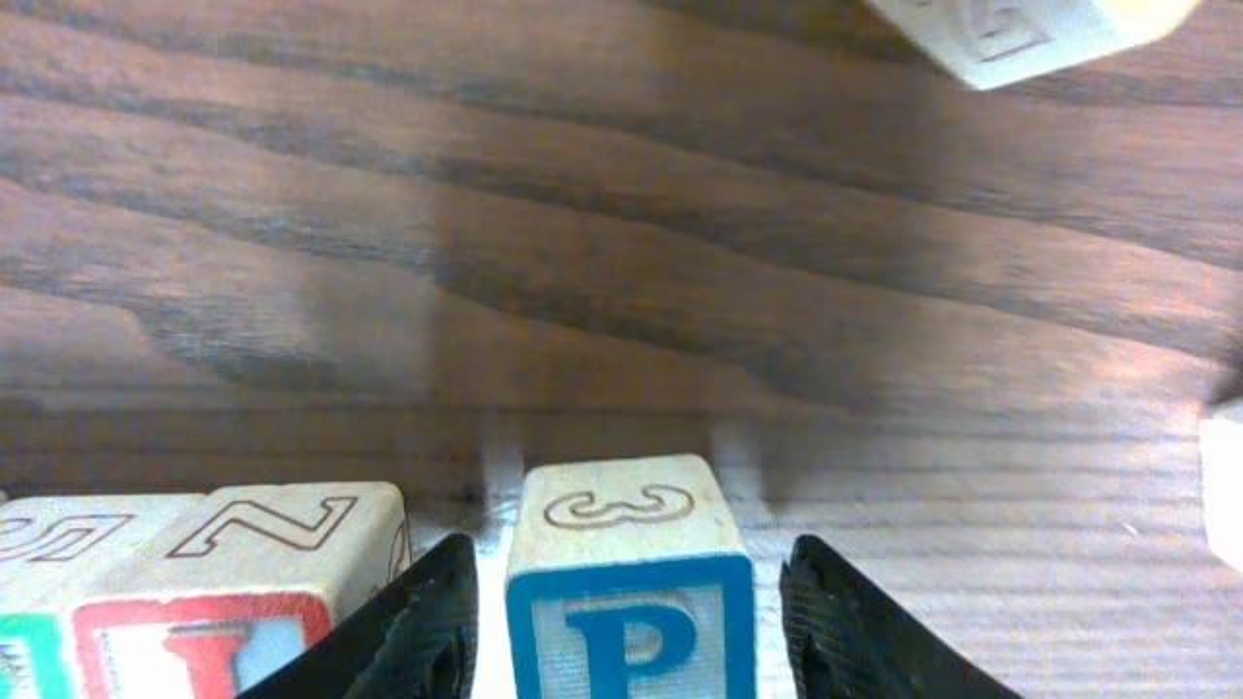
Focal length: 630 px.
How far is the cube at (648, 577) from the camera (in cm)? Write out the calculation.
True size ~ 2.9 cm
Edge pixels: (507, 577), (752, 577)
Apparent size = 752 - 507 = 245 px
Depth = focal length * true size / apparent size = 630 * 2.9 / 245 = 7.5 cm
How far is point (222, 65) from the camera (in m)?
0.09
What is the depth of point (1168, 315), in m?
0.10
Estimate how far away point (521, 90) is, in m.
0.09
